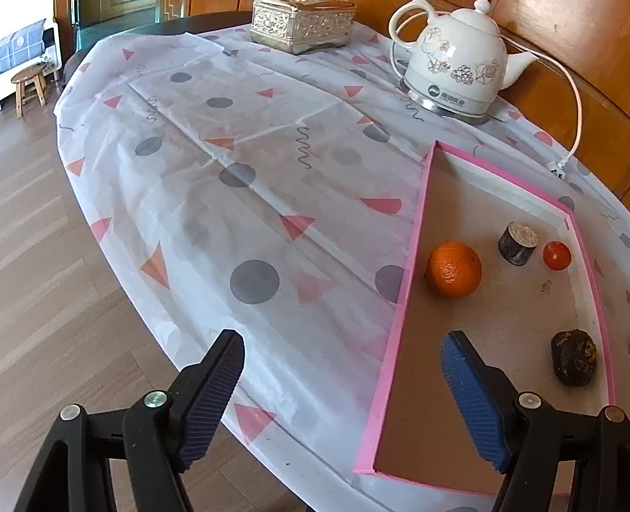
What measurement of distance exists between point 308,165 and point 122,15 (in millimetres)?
4299

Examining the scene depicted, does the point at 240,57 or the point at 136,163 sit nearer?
the point at 136,163

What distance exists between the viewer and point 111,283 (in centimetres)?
74.5

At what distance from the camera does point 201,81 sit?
363 millimetres

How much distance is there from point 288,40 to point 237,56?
9.5 centimetres

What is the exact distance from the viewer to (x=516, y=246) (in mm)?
234

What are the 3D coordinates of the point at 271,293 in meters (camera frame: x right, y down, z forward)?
(-0.027, 0.023, 0.196)

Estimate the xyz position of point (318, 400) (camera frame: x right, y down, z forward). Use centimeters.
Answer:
(0.1, 8.1, 16.7)

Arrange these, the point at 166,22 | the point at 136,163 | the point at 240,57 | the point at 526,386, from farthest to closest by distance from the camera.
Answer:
the point at 166,22 → the point at 240,57 → the point at 136,163 → the point at 526,386

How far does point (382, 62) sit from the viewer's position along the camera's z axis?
0.501 m

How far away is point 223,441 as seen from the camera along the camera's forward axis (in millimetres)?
576

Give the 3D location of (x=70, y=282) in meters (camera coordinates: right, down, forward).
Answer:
(-0.697, 0.078, 0.716)

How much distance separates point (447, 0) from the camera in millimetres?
425

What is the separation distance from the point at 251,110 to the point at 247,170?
4.56 inches

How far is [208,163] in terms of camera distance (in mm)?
258

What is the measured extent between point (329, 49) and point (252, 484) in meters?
0.862

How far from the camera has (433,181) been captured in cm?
29.4

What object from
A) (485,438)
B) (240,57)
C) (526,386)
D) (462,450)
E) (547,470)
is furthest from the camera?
(240,57)

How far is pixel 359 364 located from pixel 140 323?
0.704 m

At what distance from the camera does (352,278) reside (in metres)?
0.212

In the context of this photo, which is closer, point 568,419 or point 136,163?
point 568,419

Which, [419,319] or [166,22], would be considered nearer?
[419,319]

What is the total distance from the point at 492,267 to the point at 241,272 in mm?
197
